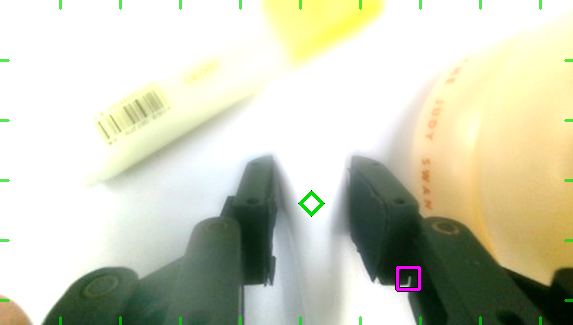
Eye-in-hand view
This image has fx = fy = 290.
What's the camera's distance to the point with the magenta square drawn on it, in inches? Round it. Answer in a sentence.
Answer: From the lens, the point with the magenta square drawn on it is about 3 inches away.
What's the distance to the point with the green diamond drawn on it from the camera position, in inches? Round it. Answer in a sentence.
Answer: The point with the green diamond drawn on it has a depth from the camera of 3 inches.
